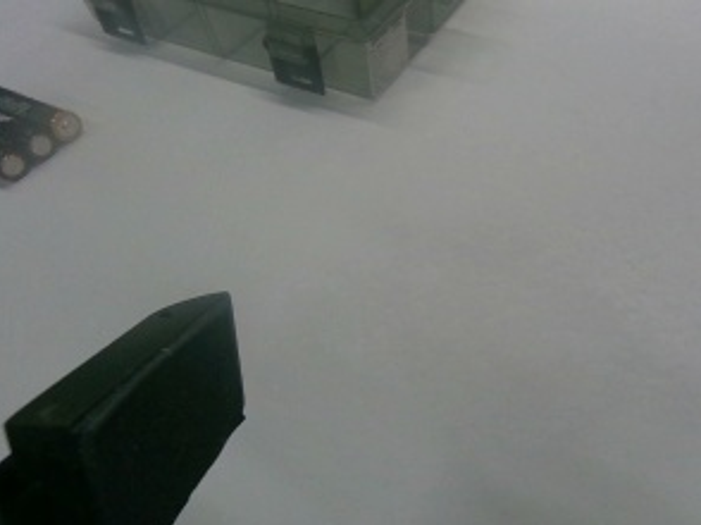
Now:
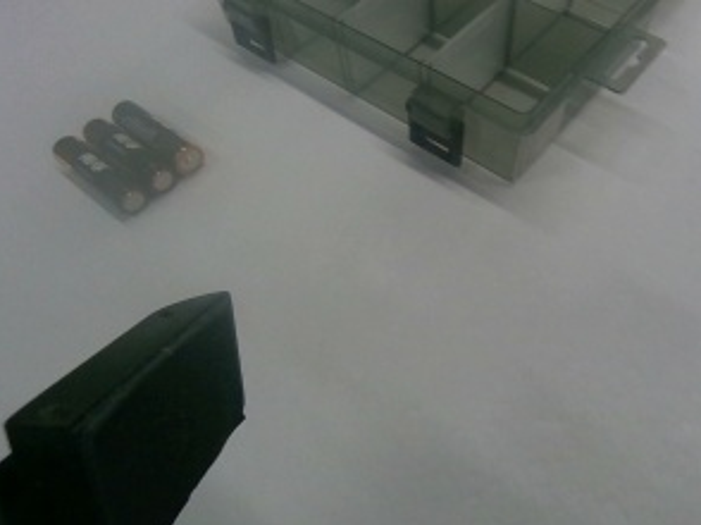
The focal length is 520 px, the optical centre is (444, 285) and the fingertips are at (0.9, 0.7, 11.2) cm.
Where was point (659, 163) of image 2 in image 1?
[501, 68]
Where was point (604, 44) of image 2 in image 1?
out of view
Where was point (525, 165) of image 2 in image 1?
[383, 83]
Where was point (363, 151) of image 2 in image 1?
[236, 100]
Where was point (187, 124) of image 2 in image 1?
[61, 101]
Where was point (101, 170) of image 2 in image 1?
out of view
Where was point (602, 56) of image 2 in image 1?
out of view
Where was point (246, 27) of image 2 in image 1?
[111, 11]
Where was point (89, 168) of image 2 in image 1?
out of view
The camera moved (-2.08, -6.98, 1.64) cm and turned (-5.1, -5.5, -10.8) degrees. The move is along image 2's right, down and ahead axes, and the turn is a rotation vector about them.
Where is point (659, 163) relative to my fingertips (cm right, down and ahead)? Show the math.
Match in image 1: (501, 68)
Lens distortion: small
With the camera's turn undone = (501, 68) rotated by (5.1, 5.5, 10.8) degrees = (602, 27)
Disparity in y = 27 − 163 = -136 px
Pixels from centre = 27 − 285 = -258 px
Depth = (focal length × move down − pixels from centre × move ahead) ÷ disparity = (520 × (-6.98) − (-258) × 1.64) ÷ (-136) = (-3629.6 − (-423.12)) ÷ (-136) = -3206.48 ÷ (-136) = 23.6 cm
Right of the camera = (x − centre x) × depth ÷ focal length = (659 − 444) × 23.6 ÷ 520 = 9.8 cm
Down from the camera = (y − centre y) × depth ÷ focal length = (163 − 285) × 23.6 ÷ 520 = -5.5 cm
From the fingertips = (right, down, depth) − fingertips = (9.8, -5.5, 23.6) − (0.9, 0.7, 11.2) = (8.9, -6.2, 12.4) cm
Between the fingers? no
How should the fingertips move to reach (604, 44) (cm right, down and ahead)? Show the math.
Match in image 1: out of view, so can't triangulate
Estimated depth ≈ 21.5 cm
Right of the camera = (x − centre x) × depth ÷ focal length = (604 − 444) × 21.5 ÷ 520 = 6.6 cm
Down from the camera = (y − centre y) × depth ÷ focal length = (44 − 285) × 21.5 ÷ 520 = -10.0 cm
From the fingertips = (right, down, depth) − fingertips = (6.6, -10.0, 21.5) − (0.9, 0.7, 11.2) = (5.7, -10.7, 10.3) cm
Between the fingers? no
